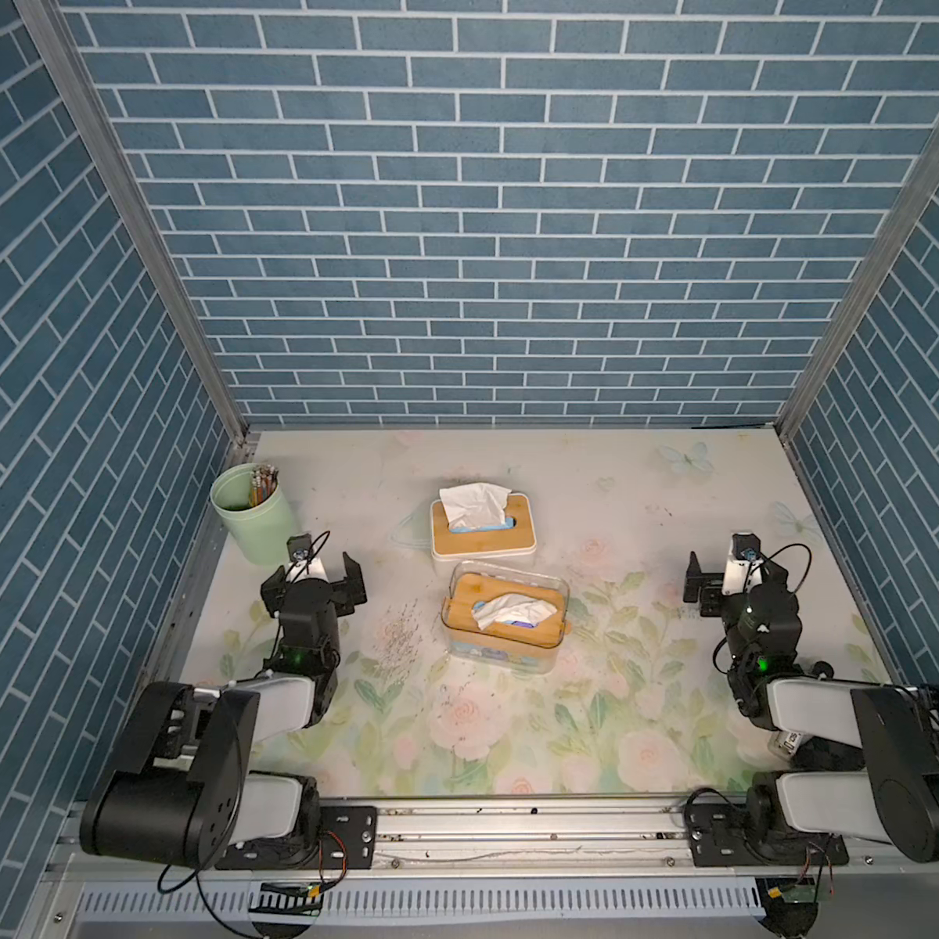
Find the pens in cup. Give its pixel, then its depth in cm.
(262, 481), 90.6 cm
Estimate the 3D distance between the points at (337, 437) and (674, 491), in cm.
70.2
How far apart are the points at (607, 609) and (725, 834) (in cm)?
34.4
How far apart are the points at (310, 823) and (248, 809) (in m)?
0.156
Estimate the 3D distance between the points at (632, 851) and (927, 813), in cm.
41.9
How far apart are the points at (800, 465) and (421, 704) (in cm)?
92.8
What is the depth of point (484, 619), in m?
0.845
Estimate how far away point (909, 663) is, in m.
0.916
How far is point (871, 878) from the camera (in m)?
0.731
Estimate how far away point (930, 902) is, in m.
0.723
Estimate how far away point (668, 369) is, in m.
1.155
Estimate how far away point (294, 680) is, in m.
0.637
